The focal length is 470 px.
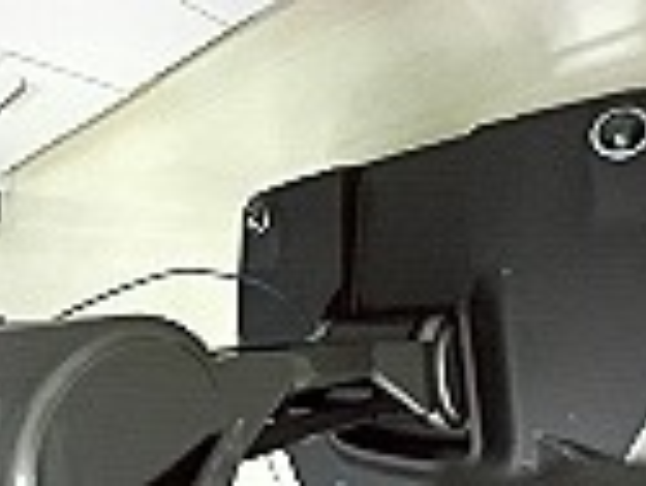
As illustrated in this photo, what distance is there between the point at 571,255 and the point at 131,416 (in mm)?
456

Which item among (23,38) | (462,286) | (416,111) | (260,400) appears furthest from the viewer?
(23,38)

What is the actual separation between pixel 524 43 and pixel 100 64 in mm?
1096

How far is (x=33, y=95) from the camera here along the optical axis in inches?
57.14

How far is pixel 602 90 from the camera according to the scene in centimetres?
74.7

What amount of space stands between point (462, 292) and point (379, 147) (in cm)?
52.1

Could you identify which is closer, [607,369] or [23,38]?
[607,369]

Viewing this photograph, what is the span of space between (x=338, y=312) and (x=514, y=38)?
58.9 centimetres

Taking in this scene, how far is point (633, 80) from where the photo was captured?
72.1cm

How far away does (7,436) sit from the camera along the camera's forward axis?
185 millimetres

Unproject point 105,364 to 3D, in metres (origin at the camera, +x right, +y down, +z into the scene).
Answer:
(-0.101, 0.057, 0.217)

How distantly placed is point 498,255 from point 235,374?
0.364m

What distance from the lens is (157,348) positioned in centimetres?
24.3

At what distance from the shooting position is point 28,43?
1.180 m

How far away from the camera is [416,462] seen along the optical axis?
0.542 metres

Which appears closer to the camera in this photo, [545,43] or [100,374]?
[100,374]

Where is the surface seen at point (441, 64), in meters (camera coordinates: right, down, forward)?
(0.233, -0.351, 0.914)

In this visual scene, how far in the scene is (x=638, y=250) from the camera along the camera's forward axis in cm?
46.6

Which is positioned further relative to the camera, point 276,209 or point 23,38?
point 23,38

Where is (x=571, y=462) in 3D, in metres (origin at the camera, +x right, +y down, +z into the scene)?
(0.089, 0.079, 0.168)

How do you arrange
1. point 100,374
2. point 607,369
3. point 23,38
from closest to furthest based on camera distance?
point 100,374 < point 607,369 < point 23,38

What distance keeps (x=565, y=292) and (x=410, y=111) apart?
560mm

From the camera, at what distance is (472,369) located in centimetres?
50.7
